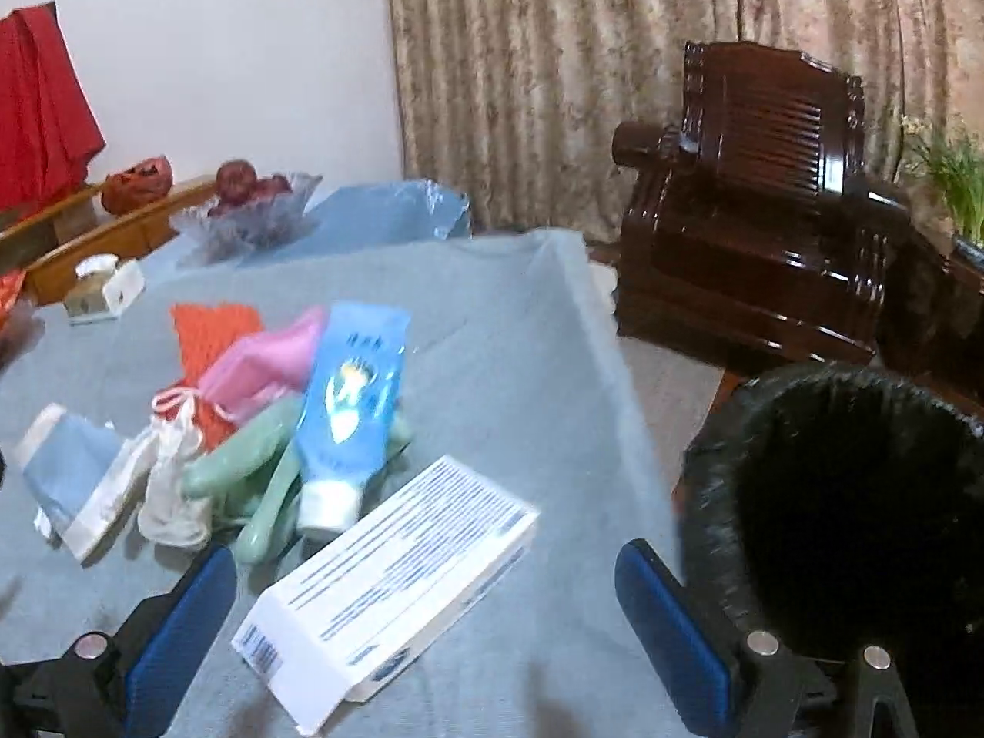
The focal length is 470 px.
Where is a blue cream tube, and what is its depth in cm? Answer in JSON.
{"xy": [358, 362], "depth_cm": 24.7}
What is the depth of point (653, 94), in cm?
145.4
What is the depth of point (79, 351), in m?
0.491
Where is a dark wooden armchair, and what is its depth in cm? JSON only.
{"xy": [756, 226], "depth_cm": 109.9}
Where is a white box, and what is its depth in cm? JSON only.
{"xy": [363, 609], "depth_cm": 15.9}
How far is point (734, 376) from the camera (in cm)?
109.6
